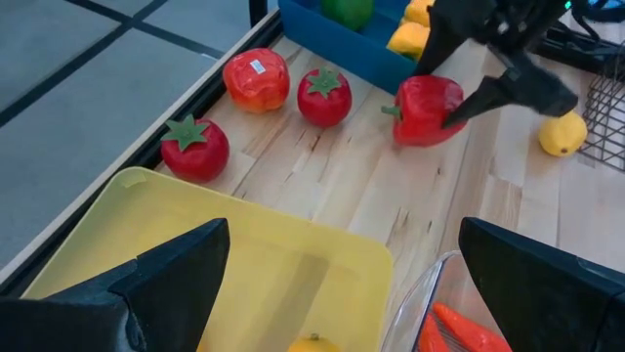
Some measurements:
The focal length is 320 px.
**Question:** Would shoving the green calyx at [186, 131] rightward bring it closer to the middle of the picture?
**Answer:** yes

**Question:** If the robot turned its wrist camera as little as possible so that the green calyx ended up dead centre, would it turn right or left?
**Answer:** left

